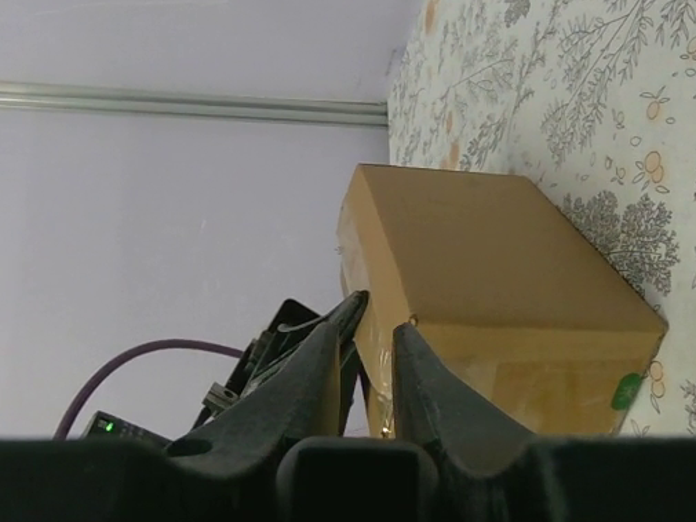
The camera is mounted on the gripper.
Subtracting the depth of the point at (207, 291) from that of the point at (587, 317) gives -0.63 meters.
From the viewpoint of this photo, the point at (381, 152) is 0.99 meters away.
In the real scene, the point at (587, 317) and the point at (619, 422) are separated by 0.07 meters, point to point.
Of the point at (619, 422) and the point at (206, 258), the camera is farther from the point at (206, 258).
